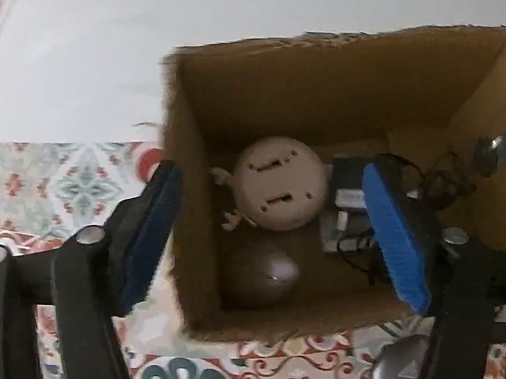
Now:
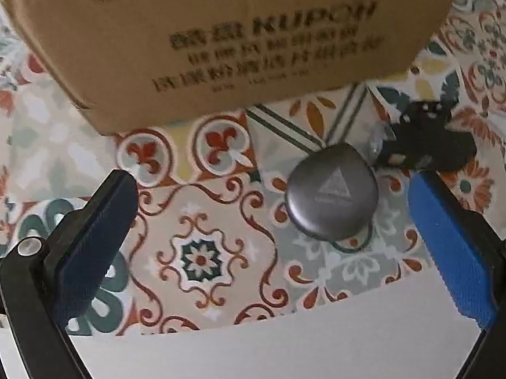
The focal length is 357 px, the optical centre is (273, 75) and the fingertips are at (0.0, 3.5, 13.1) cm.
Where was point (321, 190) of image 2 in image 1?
[400, 375]
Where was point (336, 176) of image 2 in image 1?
[411, 365]
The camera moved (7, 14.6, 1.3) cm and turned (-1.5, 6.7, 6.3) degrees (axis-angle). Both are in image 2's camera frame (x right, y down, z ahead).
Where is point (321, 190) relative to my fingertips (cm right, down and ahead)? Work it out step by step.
Same point in image 1: (400, 375)
Lens distortion: too large to triangulate
Depth by eye ≈ 18.7 cm
Right of the camera ≈ 2.7 cm
Down from the camera ≈ 6.3 cm
Offset = (right, down, depth) - fingertips = (2.7, 6.3, 18.7) - (0.0, 3.5, 13.1) = (2.7, 2.8, 5.6) cm
Would closing now pinch that exact spot? no
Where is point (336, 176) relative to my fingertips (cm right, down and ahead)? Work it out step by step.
Same point in image 1: (411, 365)
Lens distortion: too large to triangulate
Depth by eye ≈ 19.1 cm
Right of the camera ≈ 3.5 cm
Down from the camera ≈ 5.6 cm
Offset = (right, down, depth) - fingertips = (3.5, 5.6, 19.1) - (0.0, 3.5, 13.1) = (3.5, 2.1, 6.0) cm
Would closing now pinch that exact spot? no
